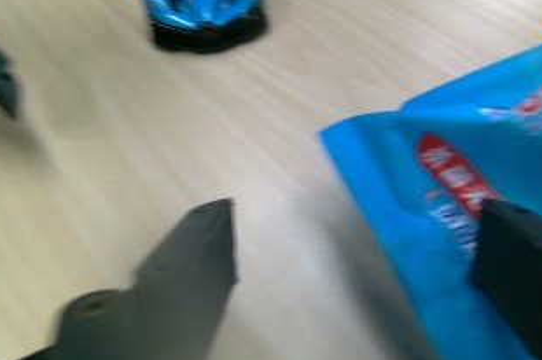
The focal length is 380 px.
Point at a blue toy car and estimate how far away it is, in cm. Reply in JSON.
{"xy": [205, 21], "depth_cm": 20.0}
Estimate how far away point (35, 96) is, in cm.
19.5
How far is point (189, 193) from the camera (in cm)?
16.0
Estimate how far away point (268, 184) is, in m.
0.162
